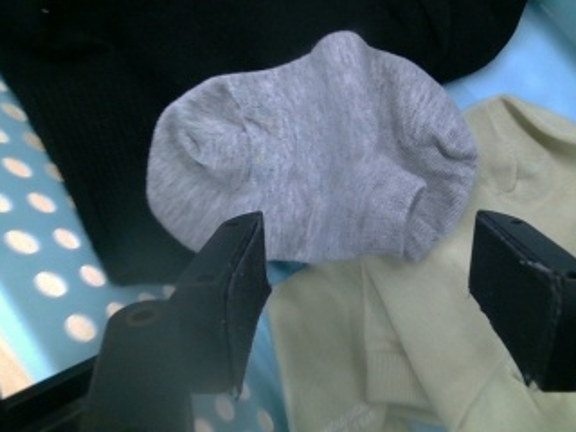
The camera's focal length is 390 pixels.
Is the grey sock near [323, 141] less broad than 4 cm?
(1) Yes
(2) No
2
Which is it in the photo: is the beige sock near [384, 308] up or down from the grey sock near [323, 141]?
(1) down
(2) up
1
Should the beige sock near [384, 308] be moved right or left so that it lands in the horizontal middle of the photo?
(1) left
(2) right
1
